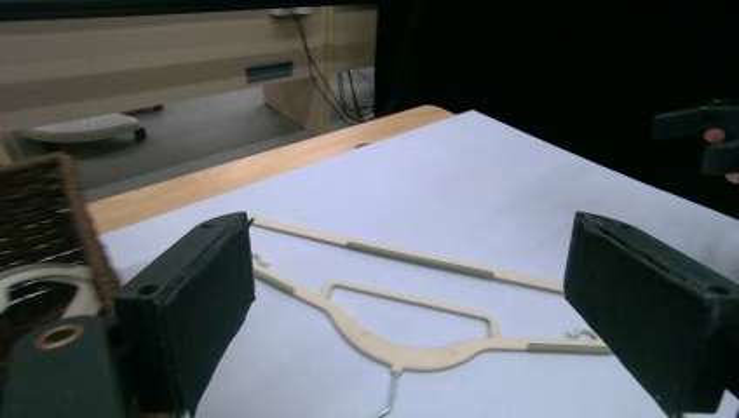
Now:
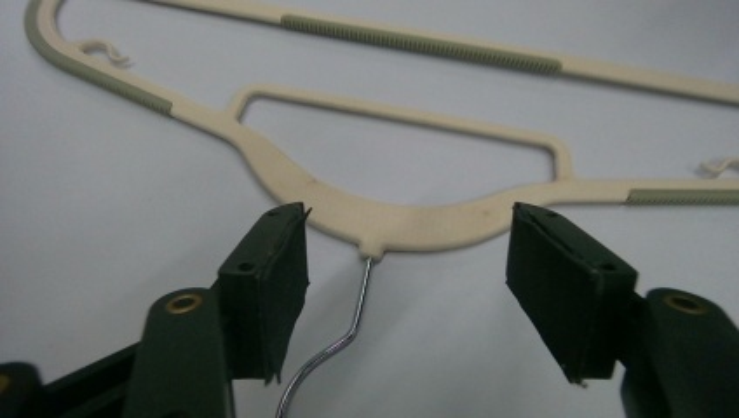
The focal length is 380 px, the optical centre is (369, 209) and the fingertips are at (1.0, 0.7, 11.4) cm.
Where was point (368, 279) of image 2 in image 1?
[394, 384]
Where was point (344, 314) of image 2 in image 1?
[381, 401]
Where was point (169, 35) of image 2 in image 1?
[288, 250]
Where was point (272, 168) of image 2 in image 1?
[346, 325]
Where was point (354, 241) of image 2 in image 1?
[388, 364]
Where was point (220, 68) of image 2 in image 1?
[316, 270]
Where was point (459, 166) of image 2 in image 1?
[440, 327]
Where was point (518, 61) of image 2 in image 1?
[471, 271]
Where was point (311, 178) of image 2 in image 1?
[366, 331]
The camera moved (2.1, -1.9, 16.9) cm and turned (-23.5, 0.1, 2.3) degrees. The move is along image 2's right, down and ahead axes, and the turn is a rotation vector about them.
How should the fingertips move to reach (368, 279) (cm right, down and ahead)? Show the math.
Same point in image 1: (394, 384)
Lens distortion: small
With the camera's turn undone = (394, 384) rotated by (23.5, -0.1, -2.3) degrees = (394, 216)
Parallax in y = 216 - 279 = -63 px
Pixels from centre = 216 - 209 = 7 px
Depth = (focal length × move down - pixels from centre × move ahead) / parallax = (380 × (-1.9) - 7 × 16.9) / (-63) = (-722 - 118.3) / (-63) = -840.3 / (-63) = 13.3 cm
Right of the camera = (x - centre x) × depth / focal length = (368 - 369) × 13.3 / 380 = 0.0 cm
Down from the camera = (y - centre y) × depth / focal length = (279 - 209) × 13.3 / 380 = 2.5 cm
Offset = (right, down, depth) - fingertips = (0.0, 2.5, 13.3) - (1.0, 0.7, 11.4) = (-1.0, 1.8, 1.9) cm
If I closed now, would that point be between the fingertips? no
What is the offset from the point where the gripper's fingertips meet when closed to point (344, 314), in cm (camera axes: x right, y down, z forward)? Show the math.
Same point in image 1: (381, 401)
Lens distortion: small
With the camera's turn undone = (381, 401) rotated by (23.5, -0.1, -2.3) degrees = (383, 230)
Parallax in y = 230 - 314 = -84 px
Pixels from centre = 230 - 209 = 21 px
Depth = (focal length × move down - pixels from centre × move ahead) / parallax = (380 × (-1.9) - 21 × 16.9) / (-84) = (-722 - 354.9) / (-84) = -1076.9 / (-84) = 12.8 cm
Right of the camera = (x - centre x) × depth / focal length = (344 - 369) × 12.8 / 380 = -0.8 cm
Down from the camera = (y - centre y) × depth / focal length = (314 - 209) × 12.8 / 380 = 3.5 cm
Offset = (right, down, depth) - fingertips = (-0.8, 3.5, 12.8) - (1.0, 0.7, 11.4) = (-1.8, 2.8, 1.4) cm
If I closed now, would that point be between the fingertips? no
